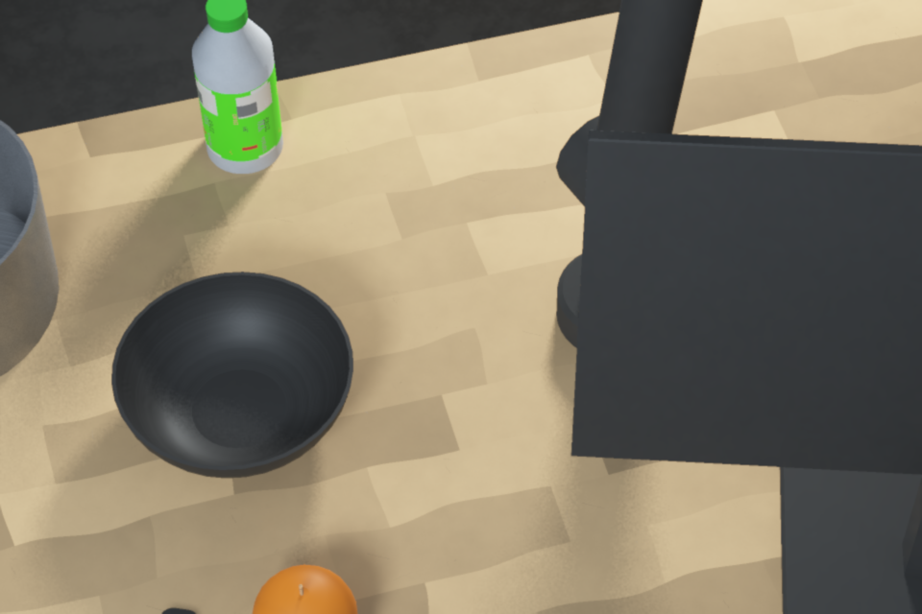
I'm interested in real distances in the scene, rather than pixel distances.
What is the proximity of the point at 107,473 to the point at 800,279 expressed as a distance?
549 mm

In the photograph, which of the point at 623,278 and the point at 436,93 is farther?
the point at 436,93

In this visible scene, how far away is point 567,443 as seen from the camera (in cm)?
158.4

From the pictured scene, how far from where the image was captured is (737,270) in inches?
50.79

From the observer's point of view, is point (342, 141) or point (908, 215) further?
point (342, 141)

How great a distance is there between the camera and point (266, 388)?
1.611 meters

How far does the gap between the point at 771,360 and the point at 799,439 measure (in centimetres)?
9.1

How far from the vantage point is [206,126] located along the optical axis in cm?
171.2

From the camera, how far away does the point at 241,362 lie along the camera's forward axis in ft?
5.328

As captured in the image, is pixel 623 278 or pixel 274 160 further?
pixel 274 160

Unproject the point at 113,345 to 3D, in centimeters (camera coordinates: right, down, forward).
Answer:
(-25.9, 2.9, 164.0)

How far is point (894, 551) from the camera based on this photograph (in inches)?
59.71

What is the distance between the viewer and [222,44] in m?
1.640

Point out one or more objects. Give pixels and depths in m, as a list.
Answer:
- bottle (237, 89): 1.660 m

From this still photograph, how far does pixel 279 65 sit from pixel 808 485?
1.608m

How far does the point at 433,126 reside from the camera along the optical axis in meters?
1.767

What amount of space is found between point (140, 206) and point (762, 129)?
497 millimetres

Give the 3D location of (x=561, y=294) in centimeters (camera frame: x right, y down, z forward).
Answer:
(7.4, -1.0, 162.2)
